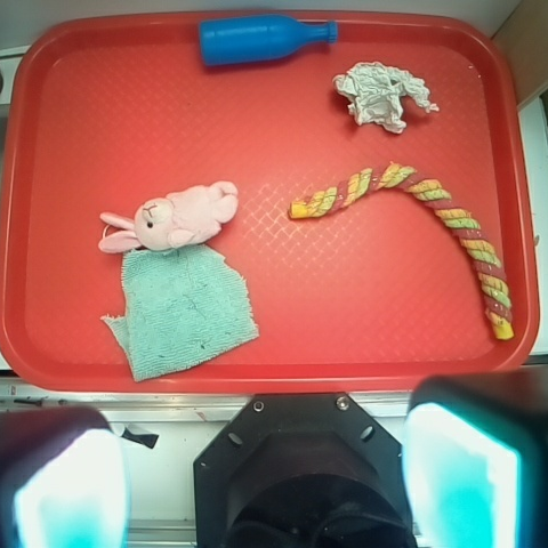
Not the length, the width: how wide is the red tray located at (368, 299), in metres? 0.259 m
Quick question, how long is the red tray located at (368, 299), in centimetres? 40.0 cm
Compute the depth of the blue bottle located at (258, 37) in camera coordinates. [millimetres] 288 mm
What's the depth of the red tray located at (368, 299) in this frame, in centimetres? 28.2 cm
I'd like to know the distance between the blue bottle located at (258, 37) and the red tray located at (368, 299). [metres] 0.222 m
